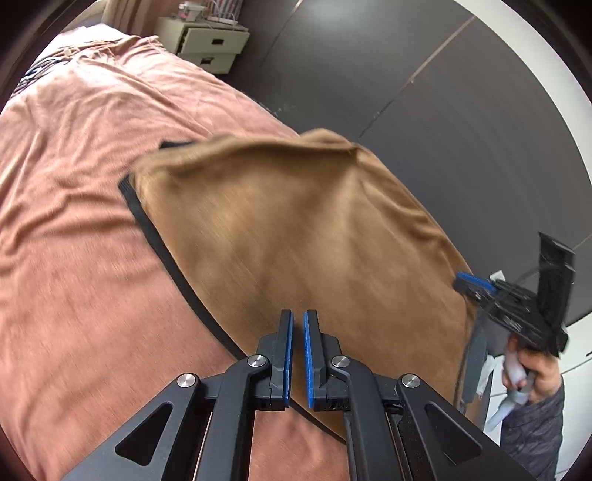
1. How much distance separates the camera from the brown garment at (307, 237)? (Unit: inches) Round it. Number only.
7
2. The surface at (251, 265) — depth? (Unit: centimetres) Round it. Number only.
13
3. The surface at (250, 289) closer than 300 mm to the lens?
Yes
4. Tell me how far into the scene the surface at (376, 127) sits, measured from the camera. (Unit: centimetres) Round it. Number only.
88
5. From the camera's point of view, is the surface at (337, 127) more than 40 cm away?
Yes
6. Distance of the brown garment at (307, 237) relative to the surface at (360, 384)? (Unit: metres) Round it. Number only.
0.12
